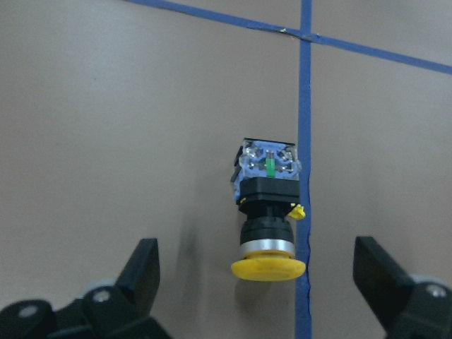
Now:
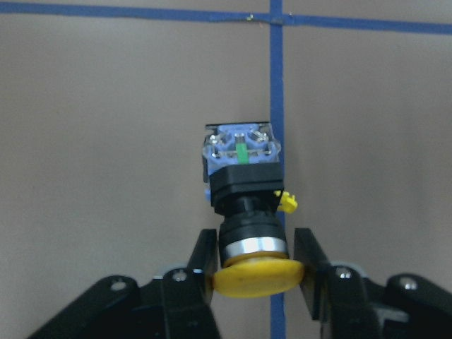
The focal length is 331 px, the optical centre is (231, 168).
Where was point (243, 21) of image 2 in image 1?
[277, 32]
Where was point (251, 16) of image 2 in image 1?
[284, 29]
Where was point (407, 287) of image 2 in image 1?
on the gripper
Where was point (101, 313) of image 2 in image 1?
on the gripper
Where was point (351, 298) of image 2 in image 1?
on the gripper
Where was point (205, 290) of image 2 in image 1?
on the gripper
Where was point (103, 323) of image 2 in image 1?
on the gripper
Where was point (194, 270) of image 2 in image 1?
on the gripper
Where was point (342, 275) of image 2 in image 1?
on the gripper
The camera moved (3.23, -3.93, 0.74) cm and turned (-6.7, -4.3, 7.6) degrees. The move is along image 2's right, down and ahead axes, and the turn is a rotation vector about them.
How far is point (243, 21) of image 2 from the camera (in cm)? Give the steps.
Same point in image 1: (277, 32)
Lens distortion: small
With the camera's turn undone = (277, 32) rotated by (6.7, 4.3, -7.6) degrees = (284, -25)
Disparity in y = -25 − 21 = -46 px
Pixels from centre = -25 − 168 = -193 px
Depth = (focal length × move down − pixels from centre × move ahead) / disparity = (331 × (-3.93) − (-193) × 0.74) / (-46) = (-1300.83 − (-142.82)) / (-46) = -1158.01 / (-46) = 25.2 cm
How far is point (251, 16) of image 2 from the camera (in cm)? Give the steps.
Same point in image 1: (284, 29)
Lens distortion: small
With the camera's turn undone = (284, 29) rotated by (6.7, 4.3, -7.6) degrees = (291, -29)
Disparity in y = -29 − 16 = -45 px
Pixels from centre = -29 − 168 = -197 px
Depth = (focal length × move down − pixels from centre × move ahead) / disparity = (331 × (-3.93) − (-197) × 0.74) / (-45) = (-1300.83 − (-145.78)) / (-45) = -1155.05 / (-45) = 25.7 cm
